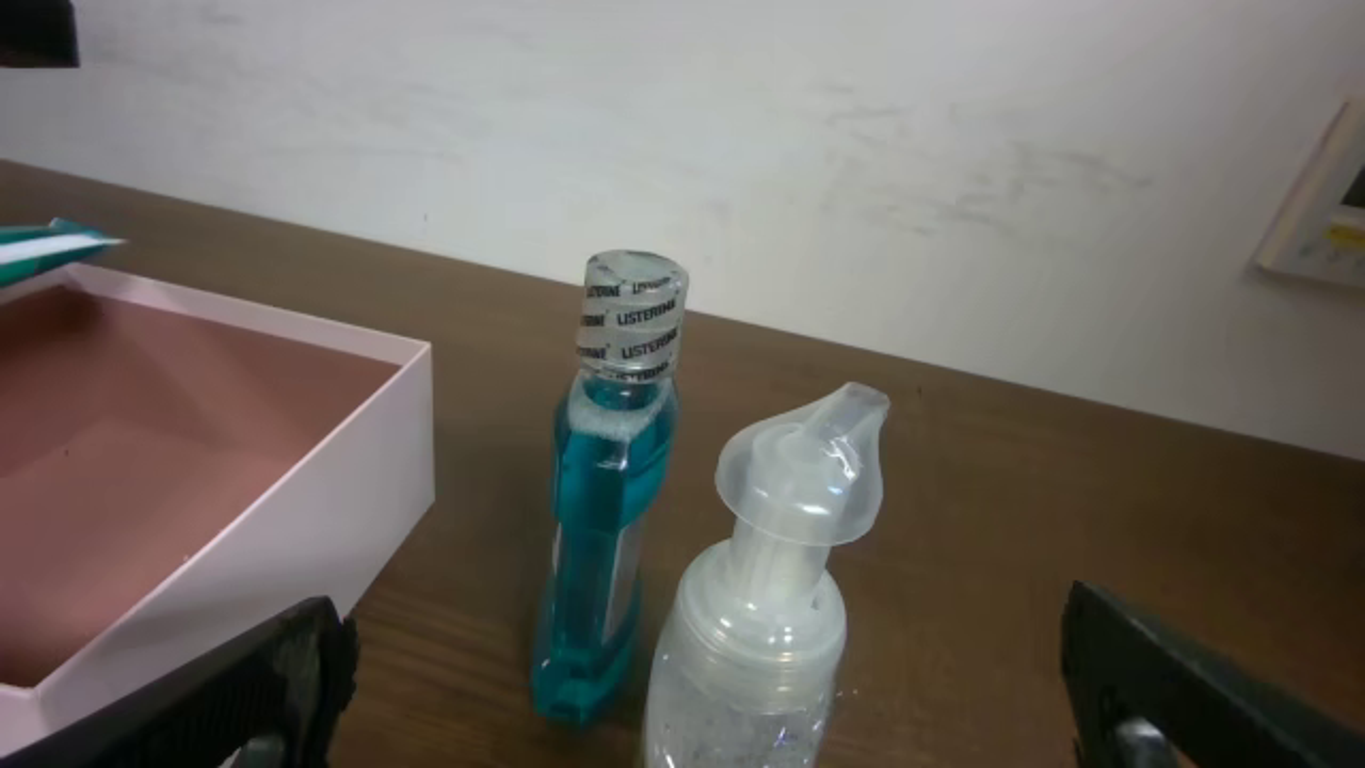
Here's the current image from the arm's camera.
* **the mouthwash bottle at 619,408 - width:** 1.2 inches
